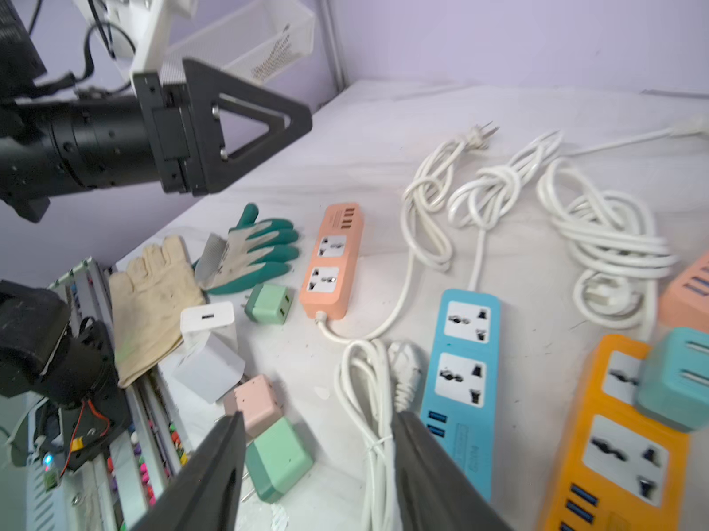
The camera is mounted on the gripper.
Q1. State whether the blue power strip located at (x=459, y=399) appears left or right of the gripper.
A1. That's right.

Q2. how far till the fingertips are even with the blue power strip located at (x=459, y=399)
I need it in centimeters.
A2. Looks like 9.9 cm.

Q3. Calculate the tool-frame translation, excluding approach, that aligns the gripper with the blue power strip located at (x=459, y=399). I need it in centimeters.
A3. In the end effector's frame, pointing the fingers straight at the blue power strip located at (x=459, y=399) calls for a shift of 11.1 cm to the right and 10.4 cm down.

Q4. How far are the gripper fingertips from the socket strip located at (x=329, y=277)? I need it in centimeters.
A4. The gap is 25.4 cm.

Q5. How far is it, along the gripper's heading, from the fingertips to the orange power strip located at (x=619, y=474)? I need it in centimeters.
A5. That'd be 4.5 cm.

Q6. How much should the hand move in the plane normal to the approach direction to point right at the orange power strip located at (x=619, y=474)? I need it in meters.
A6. You'd move 0.182 m to the right and 0.100 m down.

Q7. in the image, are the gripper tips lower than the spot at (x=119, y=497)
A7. No.

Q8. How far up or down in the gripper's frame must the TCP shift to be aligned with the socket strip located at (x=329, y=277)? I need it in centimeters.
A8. The TCP, moving up or down in the gripper frame to center on the socket strip located at (x=329, y=277), needs to go 8.4 cm down.

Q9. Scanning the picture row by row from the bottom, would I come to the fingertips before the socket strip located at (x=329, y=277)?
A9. Yes.

